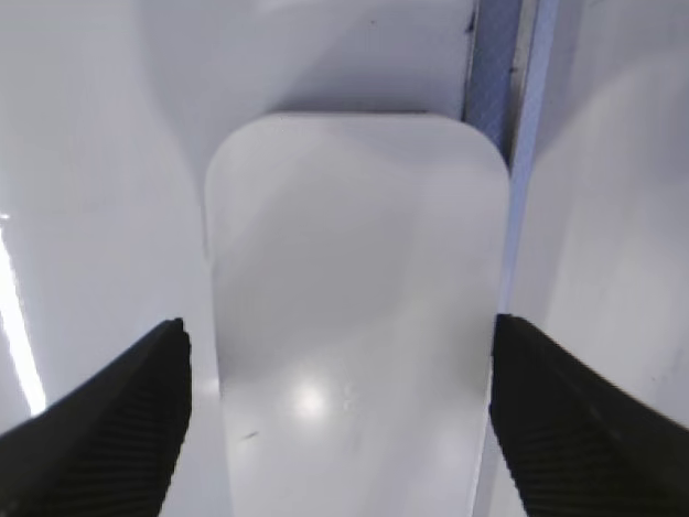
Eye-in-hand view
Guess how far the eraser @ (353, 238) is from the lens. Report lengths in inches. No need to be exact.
About 5 in.
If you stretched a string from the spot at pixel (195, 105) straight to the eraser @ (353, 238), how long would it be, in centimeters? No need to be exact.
Somewhere around 5 cm.
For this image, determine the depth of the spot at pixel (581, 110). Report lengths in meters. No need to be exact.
Approximately 0.14 m.
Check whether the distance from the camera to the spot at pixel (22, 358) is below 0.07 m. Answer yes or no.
no
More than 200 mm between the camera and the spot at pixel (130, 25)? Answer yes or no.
no
